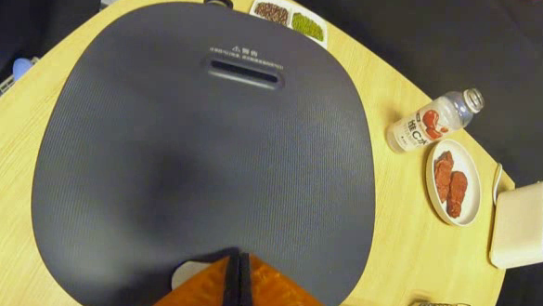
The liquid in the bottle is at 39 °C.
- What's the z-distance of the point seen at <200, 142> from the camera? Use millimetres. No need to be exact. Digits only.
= 163
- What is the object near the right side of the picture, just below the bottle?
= A white dish of reddish-brown food
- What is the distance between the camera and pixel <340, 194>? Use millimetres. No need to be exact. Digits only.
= 191
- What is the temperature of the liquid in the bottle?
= 39 °C
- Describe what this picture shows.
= A large dark, rounded appliance top sits on a light wooden table, with a labelled bottle, a white dish of reddish-brown food and a divided tray around it, and orange and black gripper parts at the bottom edge.
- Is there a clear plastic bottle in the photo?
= Yes, there is a clear plastic bottle with a label.
